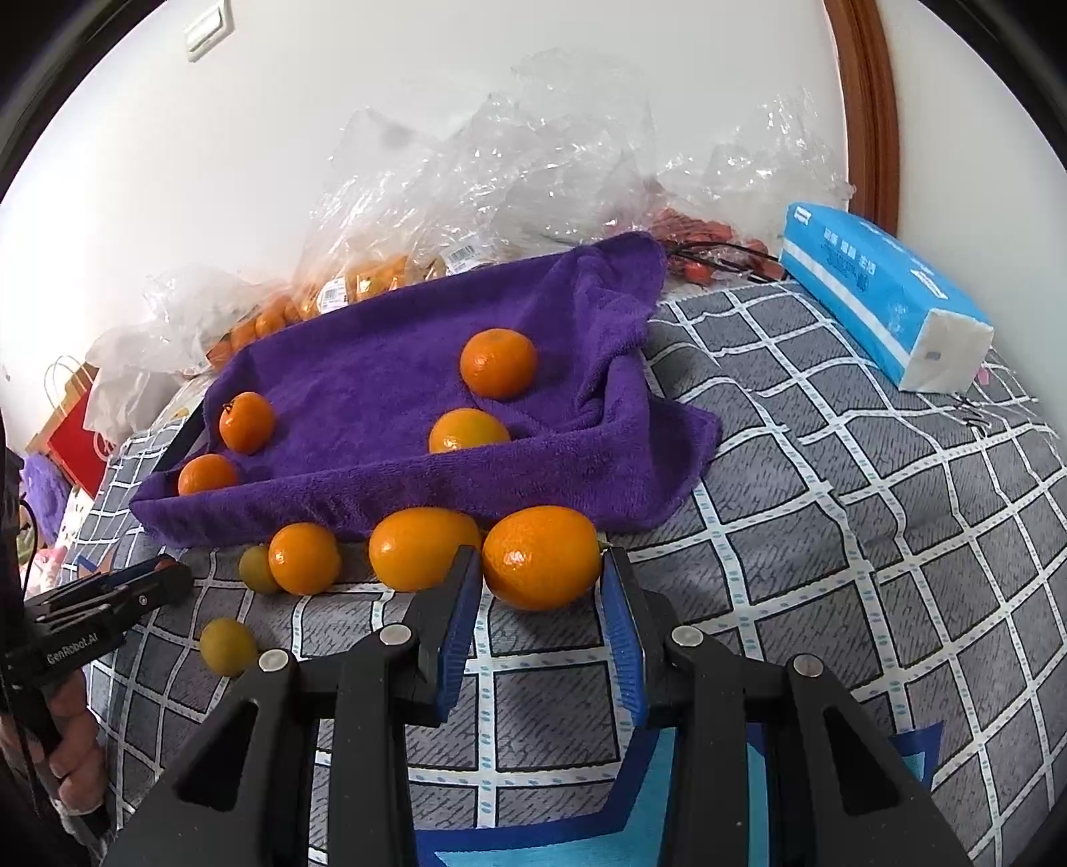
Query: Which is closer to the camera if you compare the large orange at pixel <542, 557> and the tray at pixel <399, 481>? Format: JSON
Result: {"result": "large orange"}
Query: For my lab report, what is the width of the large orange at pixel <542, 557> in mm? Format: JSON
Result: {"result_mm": 33}
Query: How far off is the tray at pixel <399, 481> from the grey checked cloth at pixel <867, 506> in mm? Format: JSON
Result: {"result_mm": 179}
